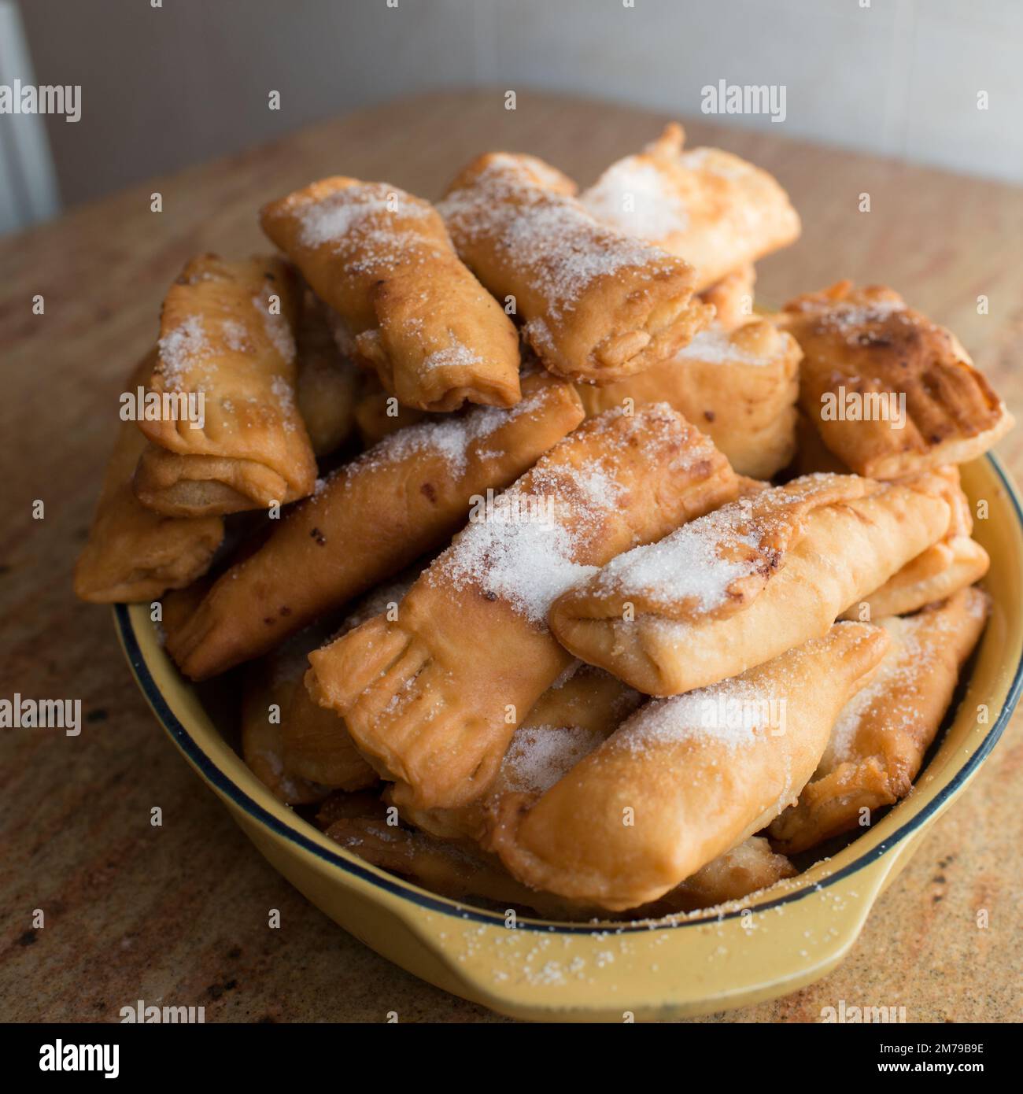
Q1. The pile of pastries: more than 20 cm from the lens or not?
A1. Yes

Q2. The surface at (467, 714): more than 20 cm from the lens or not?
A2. Yes

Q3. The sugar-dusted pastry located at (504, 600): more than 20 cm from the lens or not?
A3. Yes

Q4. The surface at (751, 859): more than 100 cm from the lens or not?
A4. No

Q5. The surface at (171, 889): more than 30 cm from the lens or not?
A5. Yes

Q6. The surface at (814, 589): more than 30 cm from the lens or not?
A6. Yes

